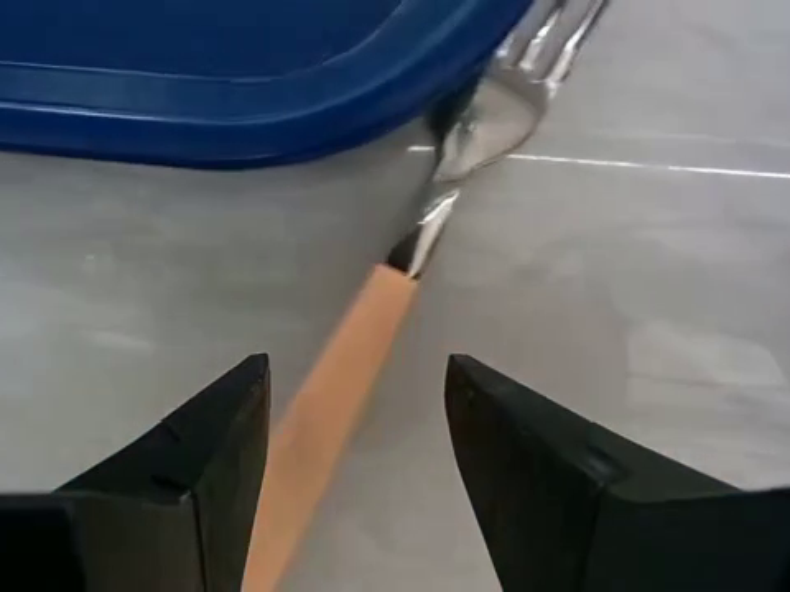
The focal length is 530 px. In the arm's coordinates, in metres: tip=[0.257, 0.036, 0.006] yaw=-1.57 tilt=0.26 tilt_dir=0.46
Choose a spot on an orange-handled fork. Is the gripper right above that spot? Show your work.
Orange-handled fork: at (356, 356)
Spot straight below the gripper: (373, 369)
Gap right in the picture ≈ -0.004 m
Gap up in the picture ≈ 0.003 m
Picture right, in the arm's axes = (cos(yaw), sin(yaw)) = (cos(-1.57), sin(-1.57)) = (0.001, -1.000)
Picture up, in the arm's axes = (-sin(yaw), cos(yaw)) = (1.000, 0.001)
Move = gap right × picture right + gap up × picture up = -0.004 × (0.001, -1.000) + 0.003 × (1.000, 0.001) = (0.003, 0.004) m
Target = tip + move = (0.257, 0.036) + (0.003, 0.004) = (0.260, 0.040) m
Distance to move = √(0.003² + 0.004²) = 0.005 m
Lined up (within 0.02 m)? 0.005 < 0.02, so yes
